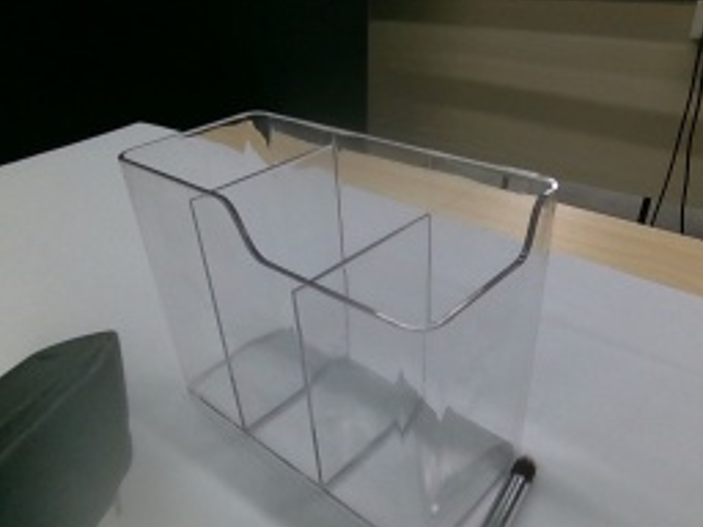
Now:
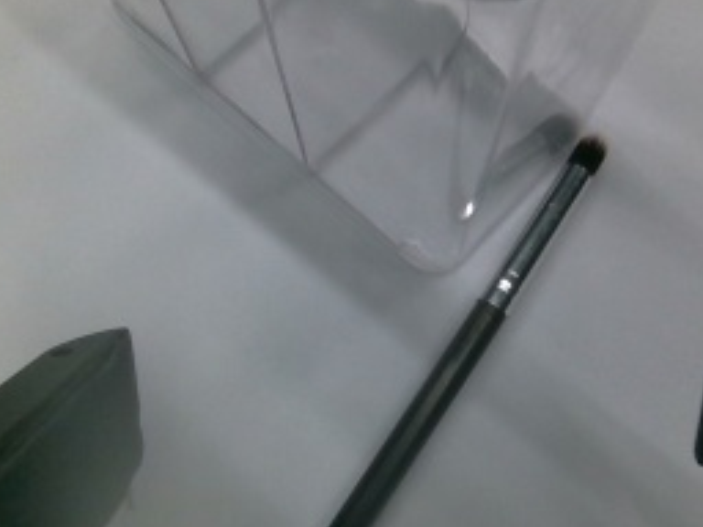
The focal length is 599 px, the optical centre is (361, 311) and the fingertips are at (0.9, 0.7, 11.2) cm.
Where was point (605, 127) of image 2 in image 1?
[531, 451]
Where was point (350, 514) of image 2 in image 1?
out of view
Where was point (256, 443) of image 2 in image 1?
out of view
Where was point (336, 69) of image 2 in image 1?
[340, 424]
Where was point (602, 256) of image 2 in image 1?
out of view
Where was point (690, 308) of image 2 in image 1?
out of view
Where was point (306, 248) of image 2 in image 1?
out of view
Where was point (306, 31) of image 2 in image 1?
[323, 400]
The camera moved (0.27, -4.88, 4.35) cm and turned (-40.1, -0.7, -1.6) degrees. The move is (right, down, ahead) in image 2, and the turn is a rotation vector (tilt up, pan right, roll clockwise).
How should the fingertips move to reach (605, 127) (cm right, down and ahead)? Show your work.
Same point in image 1: (531, 451)
Lens distortion: small
With the camera's turn undone = (531, 451) rotated by (40.1, 0.7, 1.6) degrees = (557, 12)
Shift in y = 12 - 127 = -115 px
Pixels from centre = 12 - 311 = -299 px
Depth = (focal length * move down - pixels from centre * move ahead) / shift = (599 * (-4.88) - (-299) * 4.35) / (-115) = (-2923.12 - (-1300.65)) / (-115) = -1622.47 / (-115) = 14.1 cm
Right of the camera = (x - centre x) * depth / focal length = (605 - 361) * 14.1 / 599 = 5.7 cm
Down from the camera = (y - centre y) * depth / focal length = (127 - 311) * 14.1 / 599 = -4.3 cm
Offset = (right, down, depth) - fingertips = (5.7, -4.3, 14.1) - (0.9, 0.7, 11.2) = (4.8, -5.0, 2.9) cm
Is that point where the fingertips would close? no
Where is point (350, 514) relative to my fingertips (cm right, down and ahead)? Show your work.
Same point in image 1: out of view, so can't triangulate
Estimated depth ≈ 12.7 cm
Right of the camera = (x - centre x) * depth / focal length = (350 - 361) * 12.7 / 599 = -0.2 cm
Down from the camera = (y - centre y) * depth / focal length = (514 - 311) * 12.7 / 599 = 4.3 cm
Offset = (right, down, depth) - fingertips = (-0.2, 4.3, 12.7) - (0.9, 0.7, 11.2) = (-1.1, 3.6, 1.5) cm
Is that point where the fingertips would close? no
